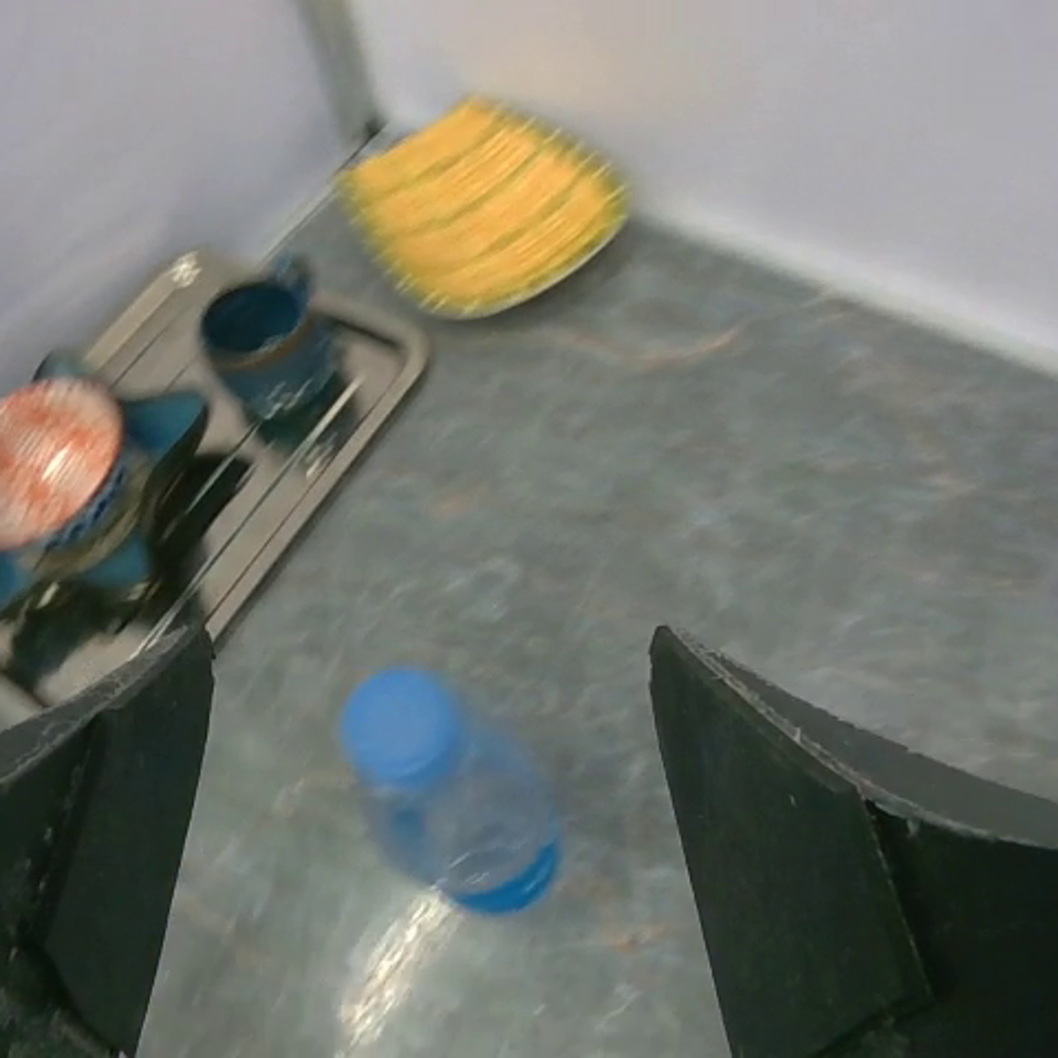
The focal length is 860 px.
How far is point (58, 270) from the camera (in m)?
0.618
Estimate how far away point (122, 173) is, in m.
0.620
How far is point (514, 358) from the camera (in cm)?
57.6
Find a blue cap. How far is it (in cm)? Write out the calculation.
Position in the image: (400, 721)
Endpoints: (340, 727), (463, 727)
Size in pixels = 463 − 340 = 123 px
Physical size ≈ 3.4 cm
Depth = focal length × physical size / size in pixels = 860 × 3.4 / 123 = 23.8 cm
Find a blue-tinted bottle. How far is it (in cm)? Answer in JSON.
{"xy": [455, 794], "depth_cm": 25.7}
